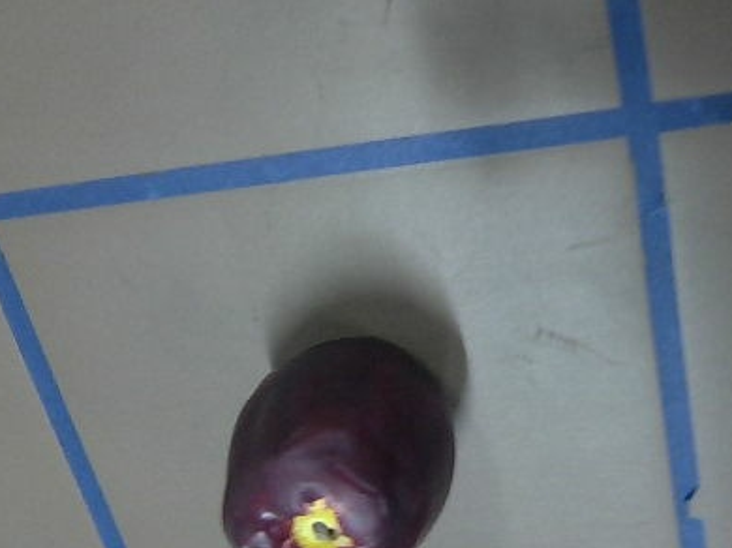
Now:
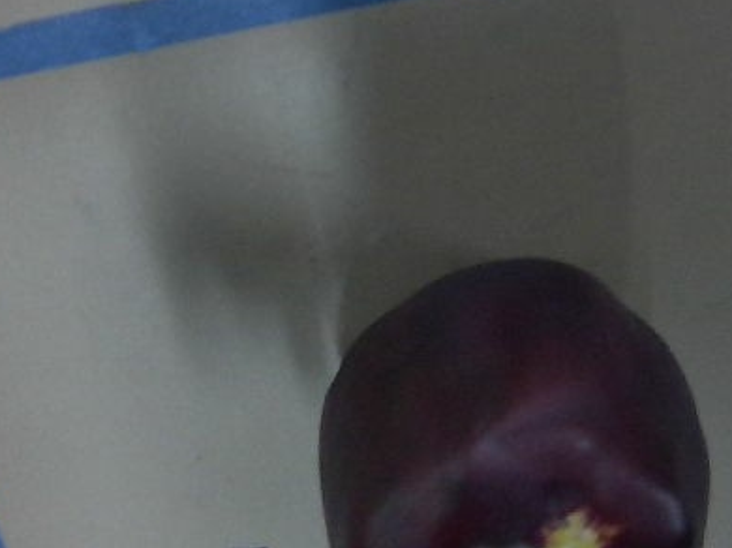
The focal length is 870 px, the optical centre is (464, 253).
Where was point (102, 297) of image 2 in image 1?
[137, 330]
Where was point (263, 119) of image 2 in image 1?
[224, 240]
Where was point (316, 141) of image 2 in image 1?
[254, 255]
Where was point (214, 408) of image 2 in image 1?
[201, 397]
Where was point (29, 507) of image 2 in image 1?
[99, 441]
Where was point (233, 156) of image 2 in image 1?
[208, 259]
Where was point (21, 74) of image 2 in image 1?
[91, 208]
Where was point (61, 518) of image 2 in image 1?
[117, 449]
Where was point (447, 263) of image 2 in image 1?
[334, 329]
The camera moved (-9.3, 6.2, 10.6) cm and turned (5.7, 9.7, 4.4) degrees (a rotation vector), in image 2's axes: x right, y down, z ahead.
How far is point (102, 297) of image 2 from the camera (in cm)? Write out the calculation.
Same point in image 1: (137, 330)
Lens distortion: small
Without the rotation = (137, 330) rotated by (-5.7, -9.7, -4.4) degrees = (-40, 462)
Disparity in y = 462 - 297 = 165 px
Pixels from centre = 462 - 253 = 209 px
Depth = (focal length * move down - pixels from centre * move ahead) / disparity = (870 * 6.2 - 209 * 10.6) / 165 = (5394 - 2215.4) / 165 = 3178.6 / 165 = 19.3 cm
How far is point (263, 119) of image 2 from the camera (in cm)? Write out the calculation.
Same point in image 1: (224, 240)
Lens distortion: small
Without the rotation = (224, 240) rotated by (-5.7, -9.7, -4.4) degrees = (58, 355)
Disparity in y = 355 - 119 = 236 px
Pixels from centre = 355 - 253 = 102 px
Depth = (focal length * move down - pixels from centre * move ahead) / disparity = (870 * 6.2 - 102 * 10.6) / 236 = (5394 - 1081.2) / 236 = 4312.8 / 236 = 18.3 cm
